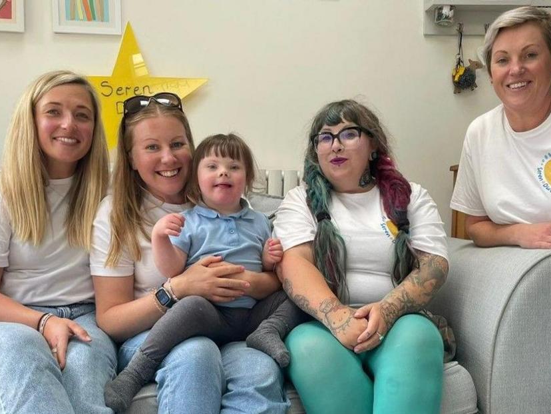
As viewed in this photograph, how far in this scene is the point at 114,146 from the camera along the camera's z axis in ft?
7.89

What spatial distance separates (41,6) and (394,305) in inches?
78.0

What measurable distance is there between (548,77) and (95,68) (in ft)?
5.88

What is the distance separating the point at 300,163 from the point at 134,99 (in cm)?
106

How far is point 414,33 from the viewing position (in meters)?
2.48

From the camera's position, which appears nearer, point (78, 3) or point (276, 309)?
point (276, 309)

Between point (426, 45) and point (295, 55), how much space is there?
1.96 ft

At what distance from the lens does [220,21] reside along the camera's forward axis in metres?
2.42

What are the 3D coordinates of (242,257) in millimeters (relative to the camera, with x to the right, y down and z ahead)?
(-85, 132, 1444)

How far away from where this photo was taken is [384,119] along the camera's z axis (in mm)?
2503

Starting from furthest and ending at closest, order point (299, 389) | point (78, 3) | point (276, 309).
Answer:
point (78, 3)
point (276, 309)
point (299, 389)

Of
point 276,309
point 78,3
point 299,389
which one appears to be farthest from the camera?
point 78,3

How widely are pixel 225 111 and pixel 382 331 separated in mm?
1486

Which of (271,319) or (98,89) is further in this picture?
(98,89)

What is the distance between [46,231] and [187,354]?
55cm

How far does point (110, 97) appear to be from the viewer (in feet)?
7.86

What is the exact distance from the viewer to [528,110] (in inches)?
57.0

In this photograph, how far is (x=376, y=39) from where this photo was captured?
2.47 metres

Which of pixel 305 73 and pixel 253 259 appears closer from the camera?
pixel 253 259

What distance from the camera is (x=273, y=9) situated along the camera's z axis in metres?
2.44

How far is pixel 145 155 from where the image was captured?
149cm

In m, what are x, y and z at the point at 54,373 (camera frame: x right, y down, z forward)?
(-0.43, 0.32, 1.10)

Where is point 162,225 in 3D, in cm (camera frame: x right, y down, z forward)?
(-26, 4, 130)
